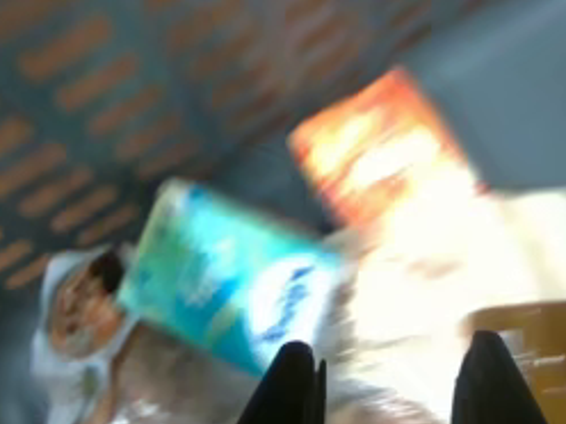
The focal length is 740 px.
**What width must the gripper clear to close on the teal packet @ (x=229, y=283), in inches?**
2.0 inches

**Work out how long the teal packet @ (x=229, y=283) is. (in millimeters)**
75 millimeters

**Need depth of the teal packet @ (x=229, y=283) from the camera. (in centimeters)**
26.5 centimeters

